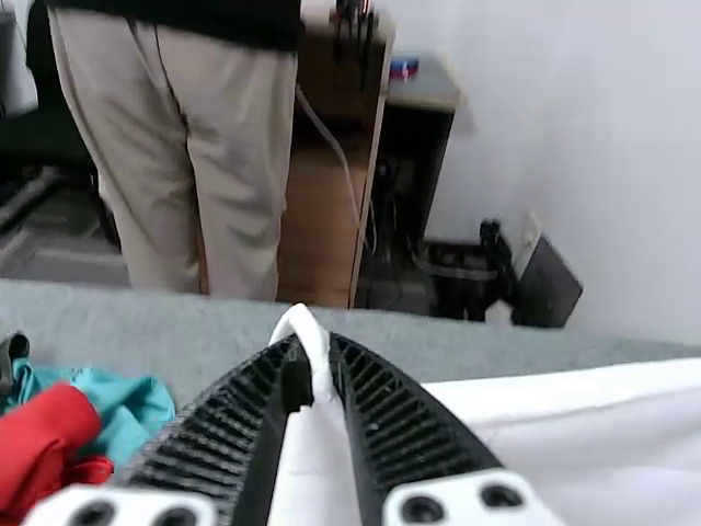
Between the spot at pixel (225, 470) and the spot at pixel (353, 322), the one closer to the camera is the spot at pixel (225, 470).
With the spot at pixel (222, 50) set to zero depth, the spot at pixel (208, 161) sits at 10.2 cm.
Relative to the camera, the spot at pixel (100, 299) sits at a depth of 61.5 cm.
From the viewpoint of this photo, the spot at pixel (331, 255) is 106.4 cm away.
The estimated depth of the spot at pixel (58, 133) from the camera is 153.9 cm.
